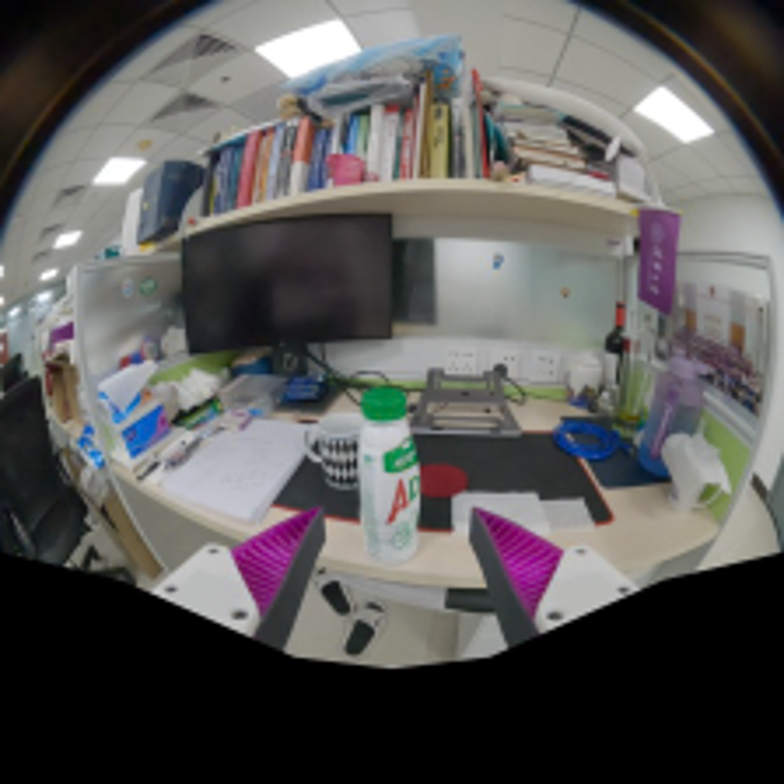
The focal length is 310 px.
**Question:** Suppose the bottle @ (386, 453) and the checkered mug were aligned directly in front of the lens, one behind the other. Which would hide the other, the bottle @ (386, 453) or the checkered mug?
**Answer:** The bottle

**Question:** If this image were a map with north pointing up, which of the bottle @ (386, 453) or the monitor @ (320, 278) would lie further north?
**Answer:** The monitor

**Question:** Would `dist(the monitor) > dist(the bottle @ (386, 453))` evaluate to true, with dist measured from the camera?
**Answer:** Yes

**Question:** Which of the monitor or the checkered mug could the wrist camera touch with a shorter straight move?
**Answer:** The checkered mug

